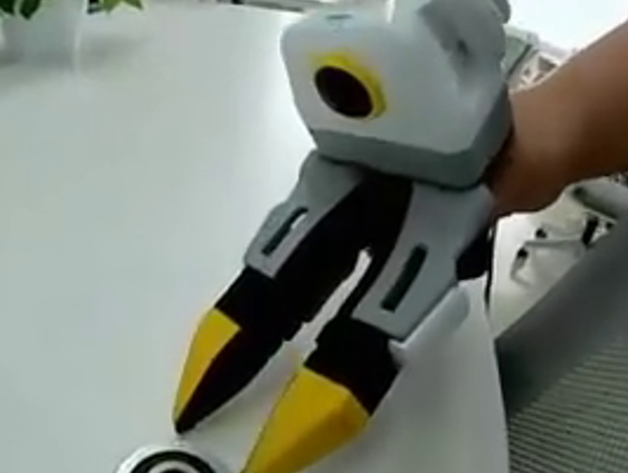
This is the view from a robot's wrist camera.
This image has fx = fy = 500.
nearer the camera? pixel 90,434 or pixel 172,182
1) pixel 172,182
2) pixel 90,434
2)
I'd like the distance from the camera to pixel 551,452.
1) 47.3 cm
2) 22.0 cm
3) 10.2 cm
2)
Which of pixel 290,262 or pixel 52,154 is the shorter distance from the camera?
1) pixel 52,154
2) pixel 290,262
2)
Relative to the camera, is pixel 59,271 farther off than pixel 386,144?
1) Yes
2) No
1)
